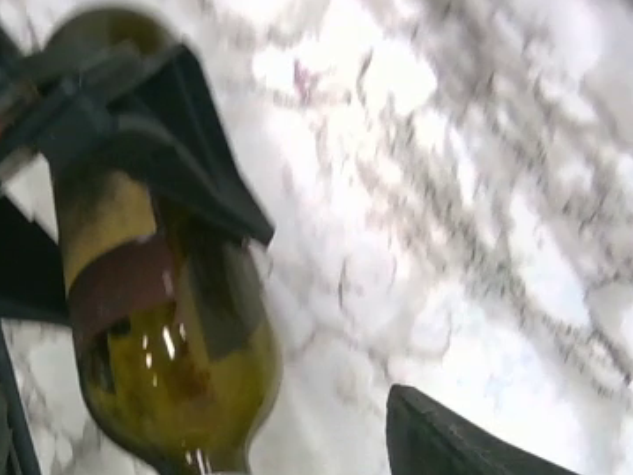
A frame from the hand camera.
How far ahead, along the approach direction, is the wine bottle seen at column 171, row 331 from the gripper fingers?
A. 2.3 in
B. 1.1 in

A

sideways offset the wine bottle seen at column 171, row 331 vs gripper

0.4 in left

